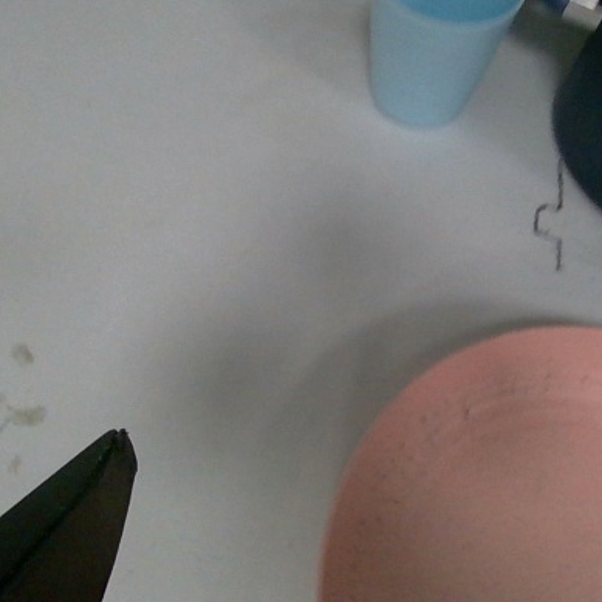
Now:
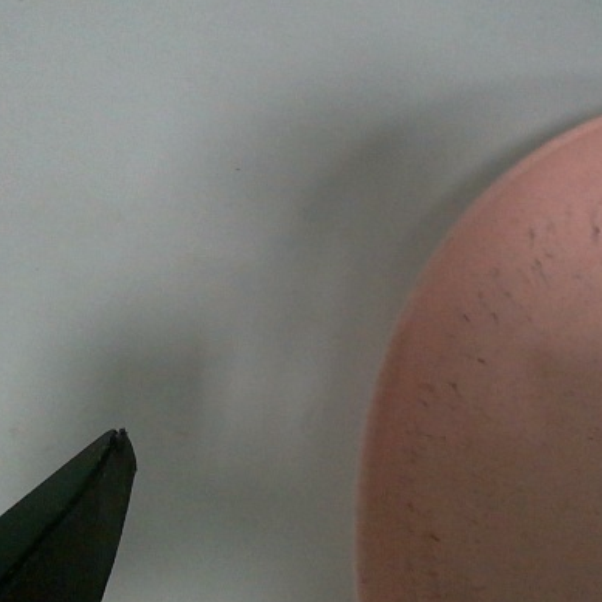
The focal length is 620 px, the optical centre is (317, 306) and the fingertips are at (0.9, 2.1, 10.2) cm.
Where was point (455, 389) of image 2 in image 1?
[379, 521]
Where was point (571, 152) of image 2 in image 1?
[446, 370]
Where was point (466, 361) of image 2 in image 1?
[386, 502]
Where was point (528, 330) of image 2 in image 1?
[424, 480]
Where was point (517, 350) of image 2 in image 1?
[417, 493]
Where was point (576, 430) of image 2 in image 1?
[454, 543]
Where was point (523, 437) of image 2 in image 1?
[421, 549]
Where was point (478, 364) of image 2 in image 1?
[393, 504]
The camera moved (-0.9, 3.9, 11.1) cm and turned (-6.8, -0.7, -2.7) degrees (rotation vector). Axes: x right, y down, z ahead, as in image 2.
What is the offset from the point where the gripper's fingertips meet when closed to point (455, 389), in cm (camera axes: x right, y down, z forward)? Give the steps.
Same point in image 1: (379, 521)
Lens distortion: small
With the camera's turn undone = (379, 521) rotated by (6.8, 0.7, 2.7) degrees = (376, 444)
Parallax in x = 376 - 455 = -79 px
Pixels from centre = 376 - 317 = 59 px
Depth = (focal length × move right - pixels from centre × move ahead) / parallax = (620 × (-0.9) - 59 × 11.1) / (-79) = (-558 - 654.9) / (-79) = -1212.9 / (-79) = 15.4 cm
Right of the camera = (x - centre x) × depth / focal length = (455 - 317) × 15.4 / 620 = 3.4 cm
Down from the camera = (y - centre y) × depth / focal length = (389 - 306) × 15.4 / 620 = 2.1 cm
From the fingertips = (right, down, depth) - fingertips = (3.4, 2.1, 15.4) - (0.9, 2.1, 10.2) = (2.5, 0.0, 5.2) cm
Would closing now pinch that exact spot? no
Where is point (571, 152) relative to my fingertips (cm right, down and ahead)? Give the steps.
Same point in image 1: (446, 370)
Lens distortion: small
With the camera's turn undone = (446, 370) rotated by (6.8, 0.7, 2.7) degrees = (452, 302)
Parallax in y = 302 - 152 = 150 px
Pixels from centre = 302 - 306 = -4 px
Depth = (focal length × move down - pixels from centre × move ahead) / parallax = (620 × 3.9 - (-4) × 11.1) / 150 = (2418 - (-44.4)) / 150 = 2462.4 / 150 = 16.4 cm
Right of the camera = (x - centre x) × depth / focal length = (571 - 317) × 16.4 / 620 = 6.7 cm
Down from the camera = (y - centre y) × depth / focal length = (152 - 306) × 16.4 / 620 = -4.1 cm
From the fingertips = (right, down, depth) - fingertips = (6.7, -4.1, 16.4) - (0.9, 2.1, 10.2) = (5.8, -6.2, 6.2) cm
Would closing now pinch that exact spot? no
